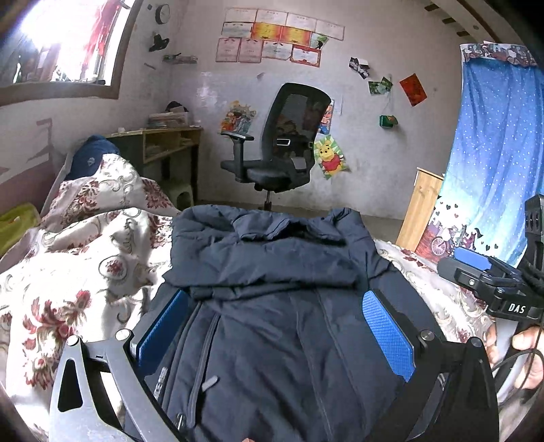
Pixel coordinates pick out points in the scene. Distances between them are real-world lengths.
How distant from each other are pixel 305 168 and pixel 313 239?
2.573 feet

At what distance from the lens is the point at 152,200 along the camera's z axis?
0.572 m

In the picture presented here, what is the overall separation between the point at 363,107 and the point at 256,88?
1025mm

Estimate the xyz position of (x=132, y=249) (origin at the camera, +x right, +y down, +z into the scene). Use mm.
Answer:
(-304, 44, 378)

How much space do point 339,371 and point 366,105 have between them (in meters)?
2.143

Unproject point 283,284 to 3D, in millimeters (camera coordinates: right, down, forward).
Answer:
(18, 92, 336)

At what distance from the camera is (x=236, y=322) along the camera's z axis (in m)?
0.265

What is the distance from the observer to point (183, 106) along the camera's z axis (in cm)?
144.4

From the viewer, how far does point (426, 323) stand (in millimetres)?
284

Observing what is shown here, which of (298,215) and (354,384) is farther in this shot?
(298,215)

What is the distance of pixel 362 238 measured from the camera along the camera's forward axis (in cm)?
49.3

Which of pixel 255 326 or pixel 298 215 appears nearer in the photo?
pixel 255 326

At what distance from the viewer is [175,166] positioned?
5.770 feet

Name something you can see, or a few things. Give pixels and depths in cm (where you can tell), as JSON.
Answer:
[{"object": "floral quilt", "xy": [85, 265]}, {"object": "black office chair", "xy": [282, 150], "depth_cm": 102.1}, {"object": "large dark navy padded jacket", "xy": [272, 306], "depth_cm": 30.7}, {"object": "wooden desk", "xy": [163, 143], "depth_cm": 97.8}, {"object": "blue curtain", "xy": [493, 163]}]

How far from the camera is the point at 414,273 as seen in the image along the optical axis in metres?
0.424

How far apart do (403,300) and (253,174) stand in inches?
36.19

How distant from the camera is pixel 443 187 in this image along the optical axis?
2.715ft

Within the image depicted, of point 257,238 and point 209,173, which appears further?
point 209,173
